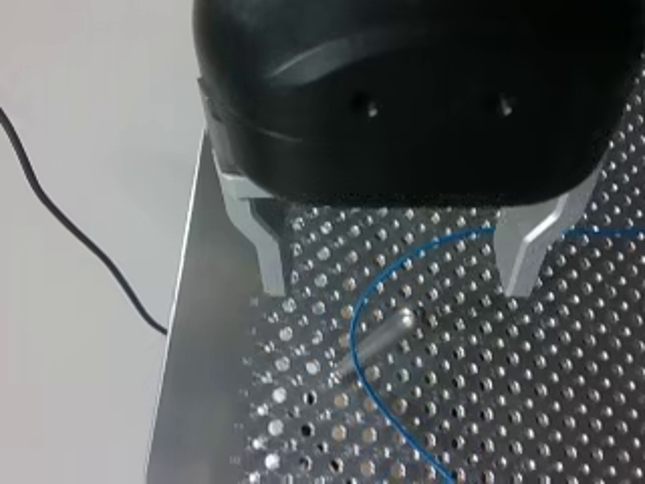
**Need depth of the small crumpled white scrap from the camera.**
not found

